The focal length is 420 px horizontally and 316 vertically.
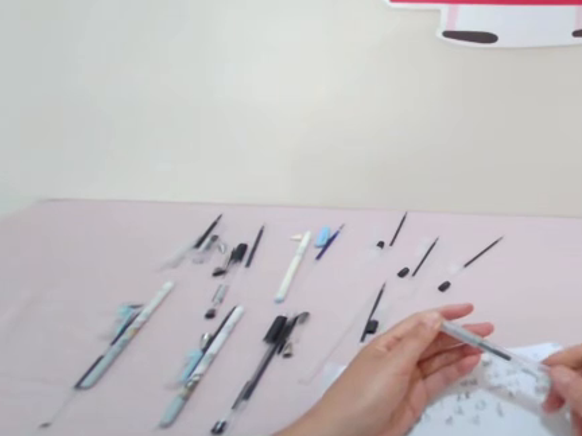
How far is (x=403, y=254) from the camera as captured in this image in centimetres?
50.9

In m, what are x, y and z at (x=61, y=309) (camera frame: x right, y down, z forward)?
(-0.180, 0.101, 0.531)

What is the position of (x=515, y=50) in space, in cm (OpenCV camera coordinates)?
(20.7, -22.5, 36.3)

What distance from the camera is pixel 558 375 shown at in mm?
282

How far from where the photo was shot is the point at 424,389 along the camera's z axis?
35.4cm

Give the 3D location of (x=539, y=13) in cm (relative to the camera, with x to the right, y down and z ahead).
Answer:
(20.9, -25.1, 31.5)

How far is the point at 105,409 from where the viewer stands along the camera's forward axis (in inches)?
17.13

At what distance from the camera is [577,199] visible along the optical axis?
49.5 centimetres

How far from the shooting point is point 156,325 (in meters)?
0.490

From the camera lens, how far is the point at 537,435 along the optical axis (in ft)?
1.035

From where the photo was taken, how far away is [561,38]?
0.327 meters

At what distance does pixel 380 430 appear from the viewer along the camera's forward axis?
1.029 feet
